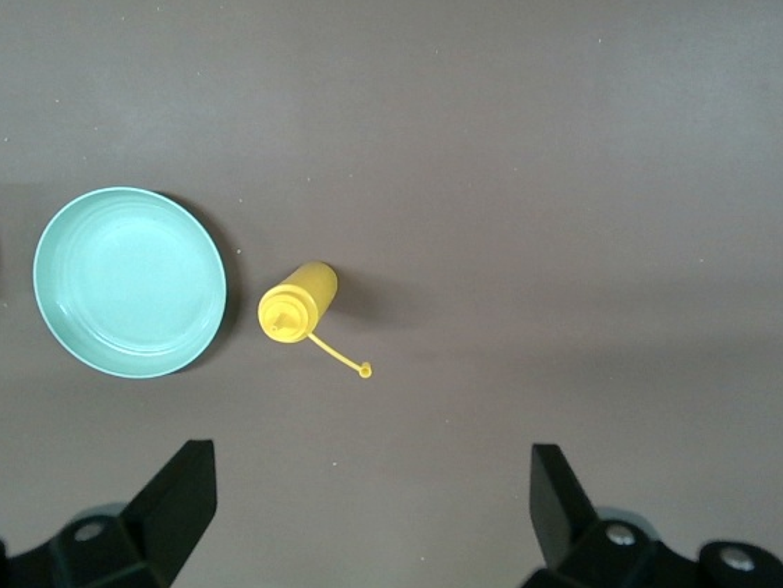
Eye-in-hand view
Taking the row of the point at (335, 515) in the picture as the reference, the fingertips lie above it.
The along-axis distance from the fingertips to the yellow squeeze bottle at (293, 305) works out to 10.0 in.
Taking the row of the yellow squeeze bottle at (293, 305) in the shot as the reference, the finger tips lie below it.
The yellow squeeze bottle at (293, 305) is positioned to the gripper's left.
